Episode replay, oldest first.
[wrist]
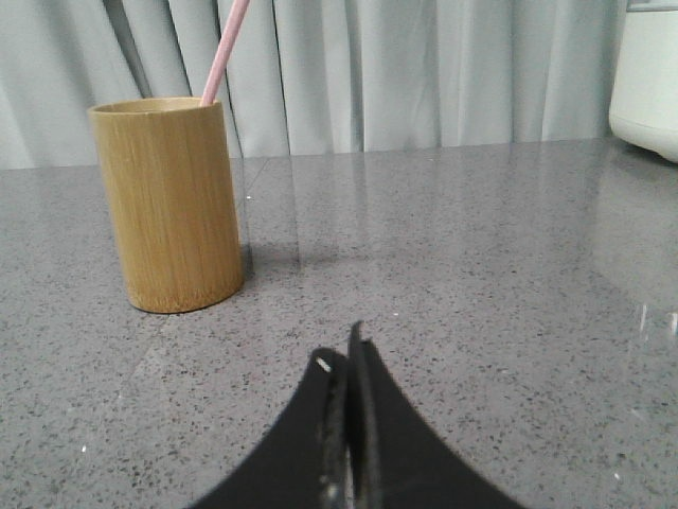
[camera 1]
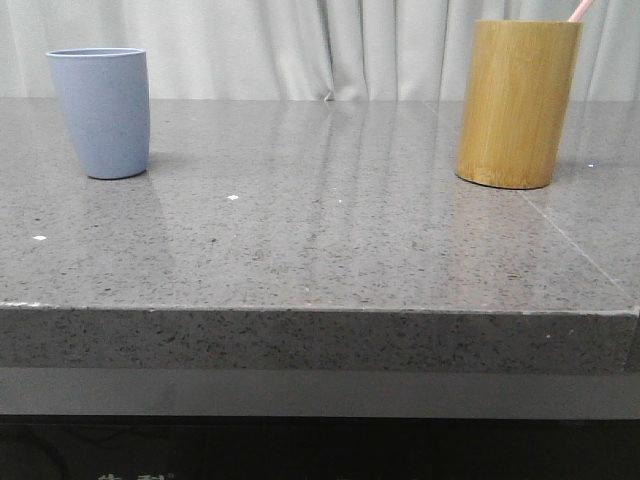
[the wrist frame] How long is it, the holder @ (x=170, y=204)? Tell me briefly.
Roughly 5.9 inches.
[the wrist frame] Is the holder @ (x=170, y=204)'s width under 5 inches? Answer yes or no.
yes
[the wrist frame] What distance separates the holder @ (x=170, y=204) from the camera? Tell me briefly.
Around 12.5 inches.
